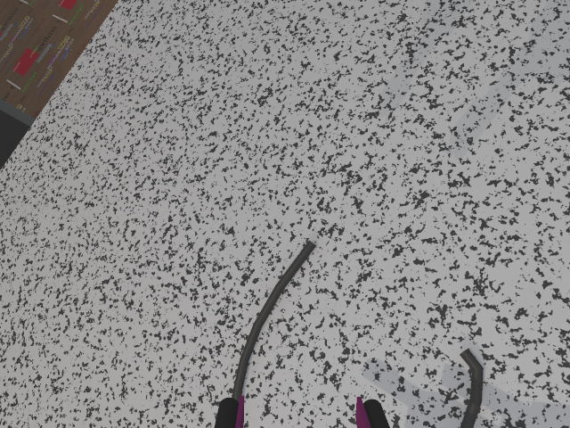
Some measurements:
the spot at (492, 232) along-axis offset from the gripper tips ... 9.0 cm
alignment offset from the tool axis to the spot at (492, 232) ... right: 10.4 cm and up: 4.5 cm
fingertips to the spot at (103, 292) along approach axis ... 17.5 cm
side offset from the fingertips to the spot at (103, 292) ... left: 12.9 cm
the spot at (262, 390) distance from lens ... 27.6 cm
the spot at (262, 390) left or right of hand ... left
